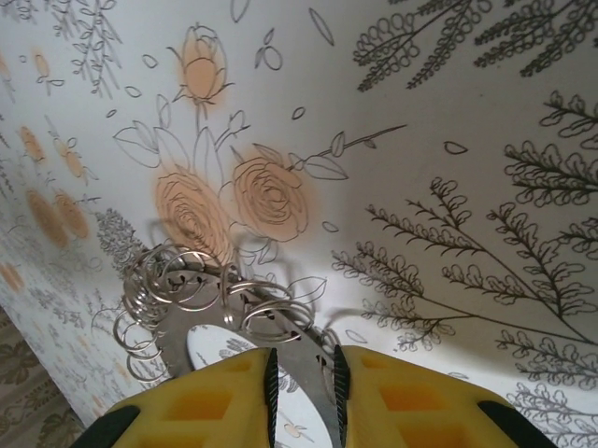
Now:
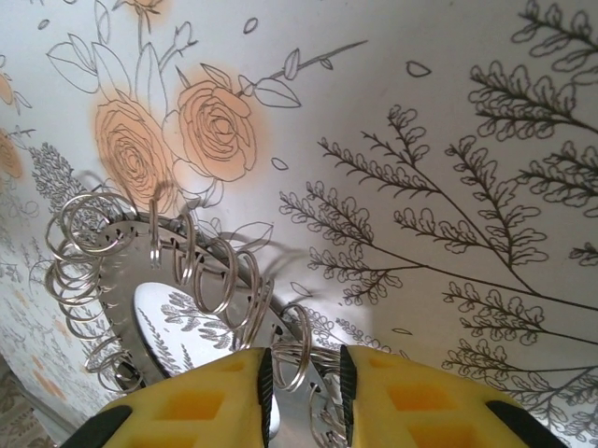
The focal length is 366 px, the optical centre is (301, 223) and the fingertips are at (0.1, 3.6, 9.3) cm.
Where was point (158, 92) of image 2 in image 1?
[214, 167]
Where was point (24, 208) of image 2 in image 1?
[89, 263]
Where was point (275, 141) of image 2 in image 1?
[325, 207]
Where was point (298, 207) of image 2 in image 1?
[350, 264]
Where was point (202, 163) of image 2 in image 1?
[256, 226]
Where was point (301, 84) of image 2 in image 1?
[347, 160]
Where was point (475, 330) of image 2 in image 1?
[531, 375]
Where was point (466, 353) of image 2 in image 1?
[525, 396]
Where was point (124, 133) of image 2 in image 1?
[183, 200]
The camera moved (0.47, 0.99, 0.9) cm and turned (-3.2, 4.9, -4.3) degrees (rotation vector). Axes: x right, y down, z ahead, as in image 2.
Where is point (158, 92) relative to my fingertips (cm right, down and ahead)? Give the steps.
In image 1: (214, 167)
Lens distortion: small
Without the rotation = (214, 167) rotated by (3.2, -4.9, 4.3) degrees = (184, 136)
Shift in y = 136 - 92 = 44 px
Pixels from centre = 136 - 223 = -87 px
Depth = (focal length * move down - pixels from centre * move ahead) / shift = (366 * 0.99 - (-87) * 0.9) / 44 = (362.34 - (-78.3)) / 44 = 440.64 / 44 = 10.0 cm
Right of the camera = (x - centre x) * depth / focal length = (158 - 301) * 10.0 / 366 = -3.9 cm
Down from the camera = (y - centre y) * depth / focal length = (92 - 223) * 10.0 / 366 = -3.6 cm
From the fingertips = (right, down, depth) - fingertips = (-3.9, -3.6, 10.0) - (0.1, 3.6, 9.3) = (-4.0, -7.2, 0.7) cm
Is that point where the fingertips would close? no
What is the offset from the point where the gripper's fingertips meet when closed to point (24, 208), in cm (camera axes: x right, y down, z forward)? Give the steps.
In image 1: (89, 263)
Lens distortion: small
Without the rotation = (89, 263) rotated by (3.2, -4.9, 4.3) degrees = (44, 226)
Shift in x = 44 - 24 = 20 px
Pixels from centre = 44 - 301 = -257 px
Depth = (focal length * move right - pixels from centre * move ahead) / shift = (366 * 0.47 - (-257) * 0.9) / 20 = (172.02 - (-231.3)) / 20 = 403.32 / 20 = 20.2 cm
Right of the camera ≈ -15.5 cm
Down from the camera ≈ -0.8 cm
From the fingertips = (right, down, depth) - fingertips = (-15.5, -0.8, 20.2) - (0.1, 3.6, 9.3) = (-15.6, -4.4, 10.9) cm
Is that point where the fingertips would close? no
